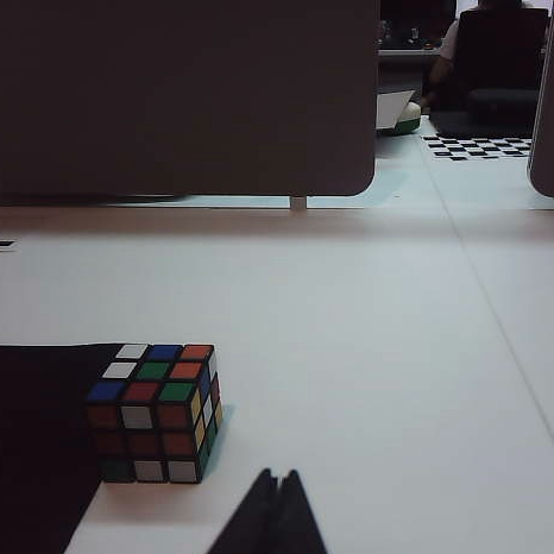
The cube at (158, 413) sideways from the fingers: how far?
Answer:
Left by 3.4 inches.
How far ahead along the tool axis is the cube at (158, 413) from the TCP?
Answer:
5.7 inches.
